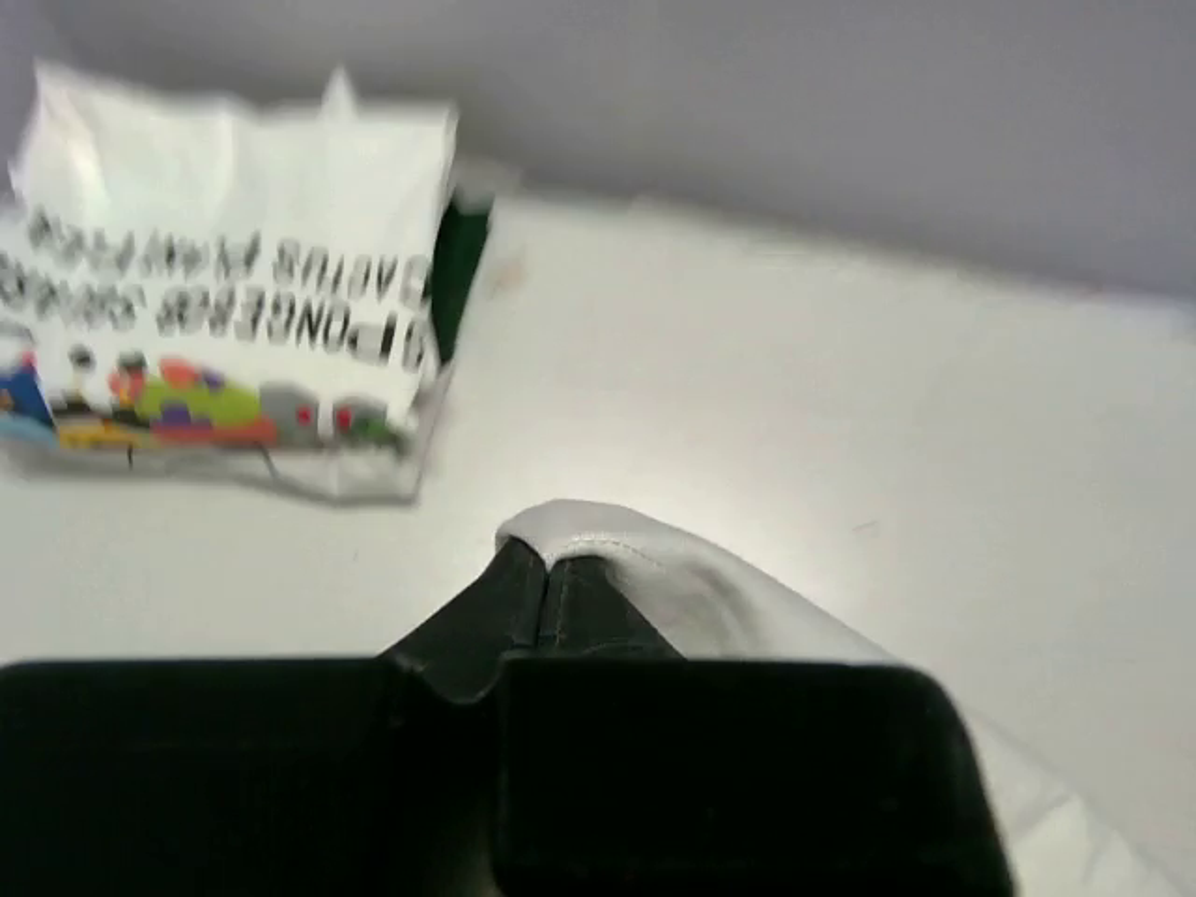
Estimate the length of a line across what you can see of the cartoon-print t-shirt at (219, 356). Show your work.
Actual size ≈ 11.1 cm
Edge pixels: (219, 236), (219, 443)
Apparent size = 443 − 236 = 207 px
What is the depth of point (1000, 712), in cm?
38.5
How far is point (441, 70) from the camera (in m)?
0.43
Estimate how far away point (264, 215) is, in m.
0.39
